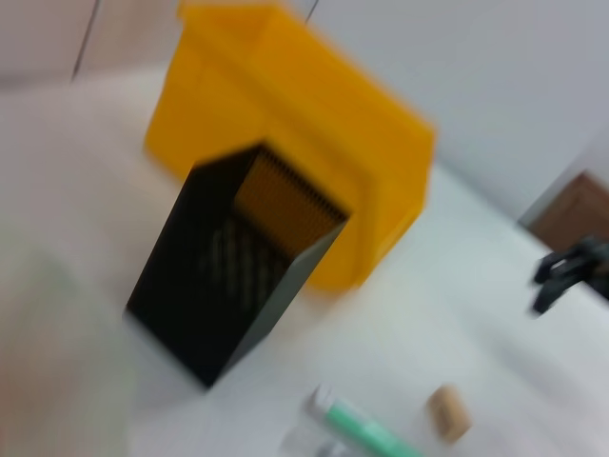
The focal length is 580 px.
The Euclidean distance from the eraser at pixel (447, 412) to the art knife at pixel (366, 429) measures 0.067 metres.
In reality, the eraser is 0.027 metres wide.
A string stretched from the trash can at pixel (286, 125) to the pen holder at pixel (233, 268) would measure 0.148 metres.
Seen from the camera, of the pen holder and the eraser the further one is the eraser.
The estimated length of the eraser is 0.040 metres.
